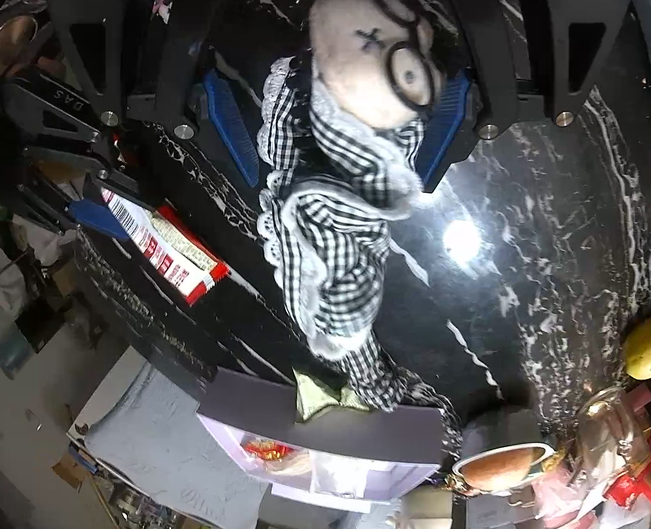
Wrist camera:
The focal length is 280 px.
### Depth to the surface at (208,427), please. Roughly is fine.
23 centimetres

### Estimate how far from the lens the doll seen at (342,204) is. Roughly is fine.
9 centimetres

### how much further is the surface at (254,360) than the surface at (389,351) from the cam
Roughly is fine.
4 centimetres

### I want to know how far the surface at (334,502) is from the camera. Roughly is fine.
44 centimetres

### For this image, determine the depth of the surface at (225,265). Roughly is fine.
18 centimetres

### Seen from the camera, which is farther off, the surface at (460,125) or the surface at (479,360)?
the surface at (479,360)

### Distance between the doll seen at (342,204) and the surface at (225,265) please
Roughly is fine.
11 centimetres

